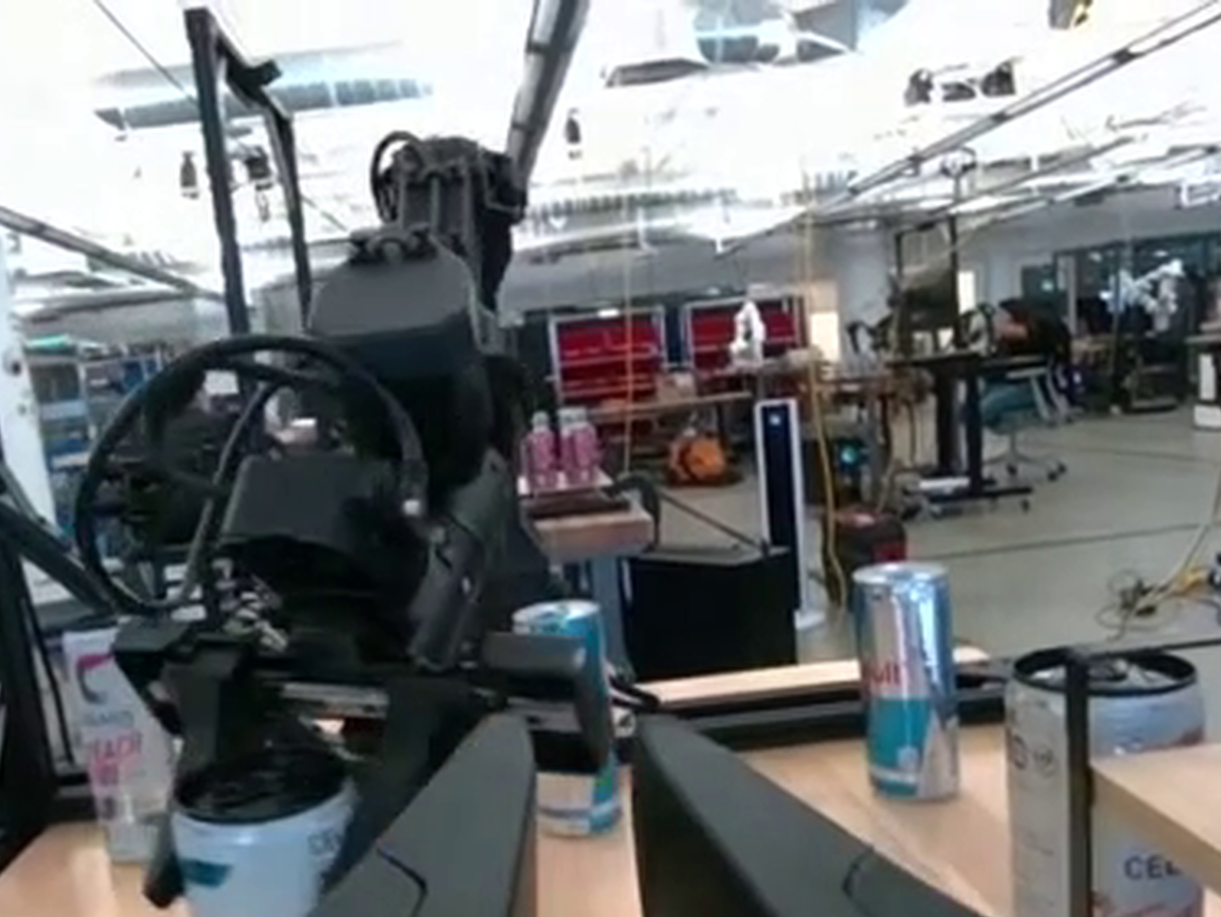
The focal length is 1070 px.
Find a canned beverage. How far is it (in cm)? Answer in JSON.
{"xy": [898, 591], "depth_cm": 60.6}
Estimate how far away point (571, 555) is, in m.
2.140
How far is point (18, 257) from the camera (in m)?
4.713
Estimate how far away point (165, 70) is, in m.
4.566
